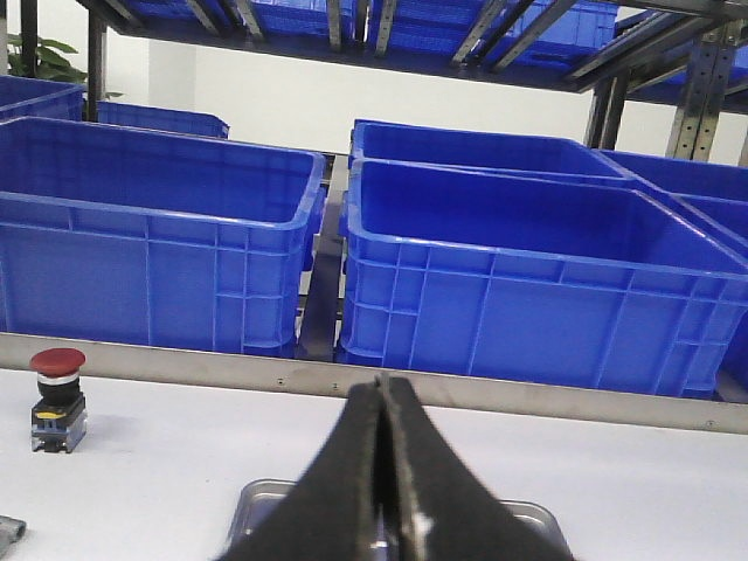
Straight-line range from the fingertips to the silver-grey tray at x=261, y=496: 35.7 centimeters.
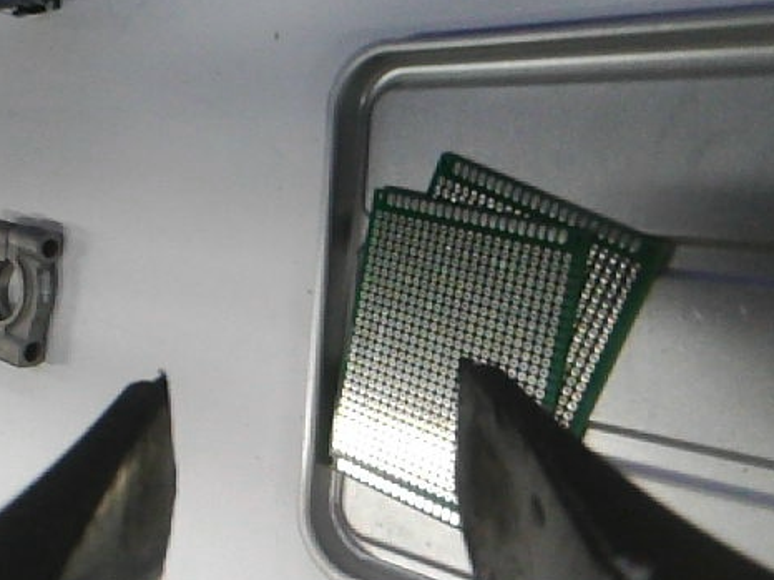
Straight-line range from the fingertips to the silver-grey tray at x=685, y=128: 11.8 centimeters.
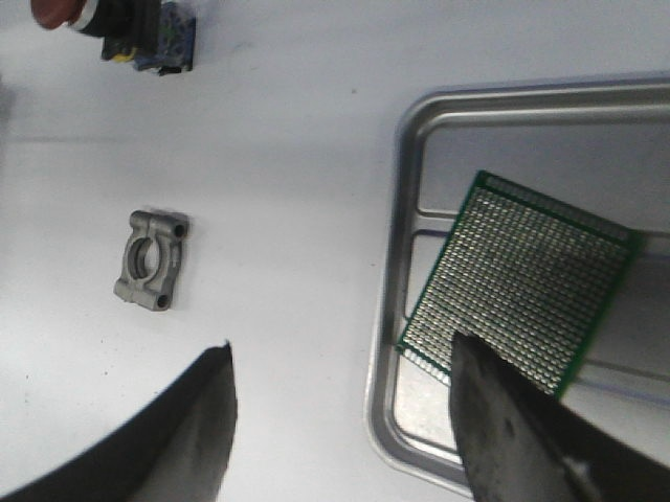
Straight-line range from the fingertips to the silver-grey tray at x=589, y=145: 12.4 centimeters.
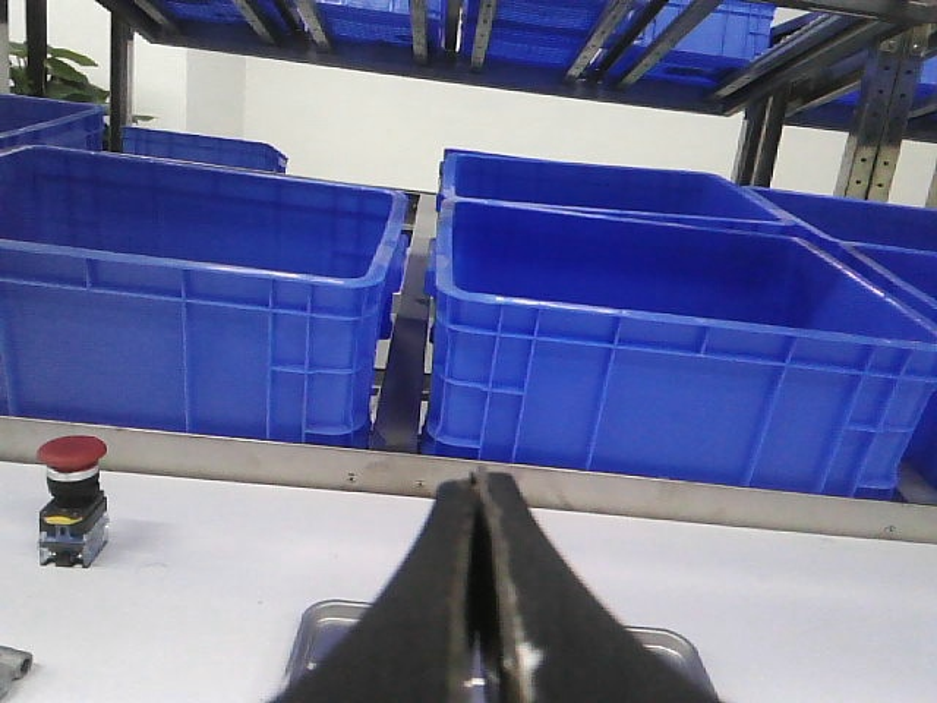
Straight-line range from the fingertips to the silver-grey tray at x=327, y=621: 35.6 centimeters.
